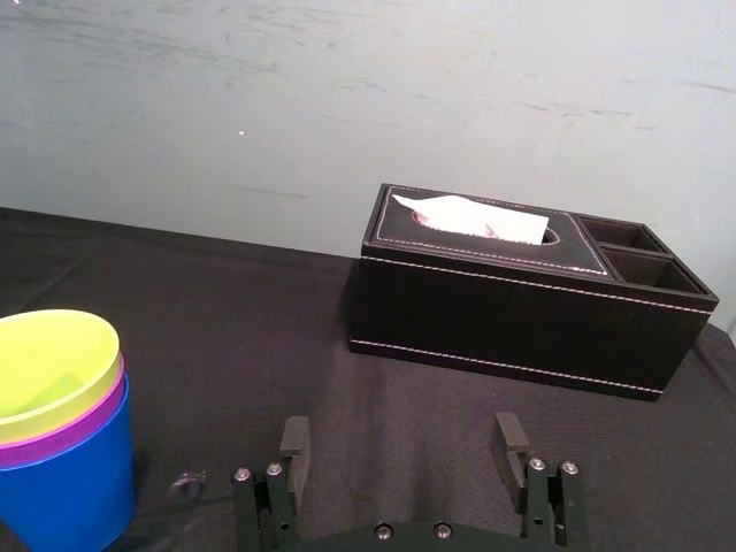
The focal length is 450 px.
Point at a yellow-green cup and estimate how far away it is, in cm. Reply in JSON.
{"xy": [52, 358], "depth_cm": 19.8}
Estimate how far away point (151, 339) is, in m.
0.340
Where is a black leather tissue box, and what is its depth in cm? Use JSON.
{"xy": [523, 293], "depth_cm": 30.8}
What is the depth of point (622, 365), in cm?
32.9
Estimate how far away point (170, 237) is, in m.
0.476
